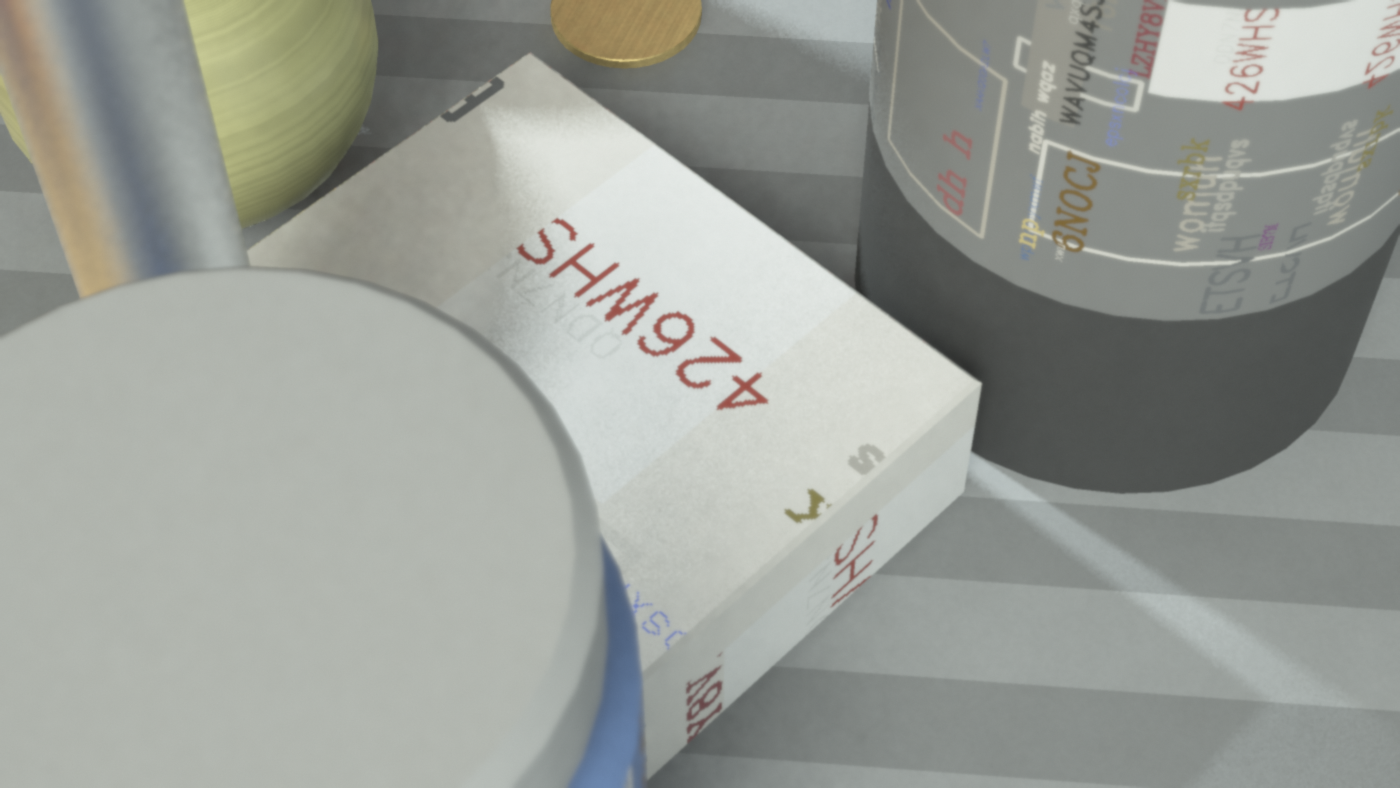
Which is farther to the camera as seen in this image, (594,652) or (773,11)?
(773,11)

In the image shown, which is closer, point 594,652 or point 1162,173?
point 594,652

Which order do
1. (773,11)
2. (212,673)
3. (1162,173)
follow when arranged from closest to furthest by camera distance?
(212,673), (1162,173), (773,11)

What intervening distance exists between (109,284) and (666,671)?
0.083m

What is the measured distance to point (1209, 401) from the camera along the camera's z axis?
307 millimetres

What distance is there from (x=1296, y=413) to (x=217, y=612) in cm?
19.5

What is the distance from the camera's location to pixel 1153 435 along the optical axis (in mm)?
312

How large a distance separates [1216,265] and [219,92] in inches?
5.36

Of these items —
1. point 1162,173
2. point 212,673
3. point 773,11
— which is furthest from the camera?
point 773,11

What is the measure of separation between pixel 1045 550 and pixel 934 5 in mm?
84

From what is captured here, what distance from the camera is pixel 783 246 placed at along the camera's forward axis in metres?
0.315

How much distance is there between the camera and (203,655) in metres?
0.166

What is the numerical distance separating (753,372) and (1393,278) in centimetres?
10.9

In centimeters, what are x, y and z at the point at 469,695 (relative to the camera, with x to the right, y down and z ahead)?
(-1.7, 2.2, 16.4)

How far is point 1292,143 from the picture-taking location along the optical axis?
0.873 ft

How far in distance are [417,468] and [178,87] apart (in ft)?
0.222

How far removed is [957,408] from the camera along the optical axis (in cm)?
30.1

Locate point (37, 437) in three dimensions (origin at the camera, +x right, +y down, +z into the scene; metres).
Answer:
(-0.052, 0.003, 0.177)

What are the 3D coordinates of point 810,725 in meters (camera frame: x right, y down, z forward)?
(0.015, 0.044, 0.302)

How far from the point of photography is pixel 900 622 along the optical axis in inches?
12.26

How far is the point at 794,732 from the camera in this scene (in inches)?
11.87

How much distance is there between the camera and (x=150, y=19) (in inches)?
8.47
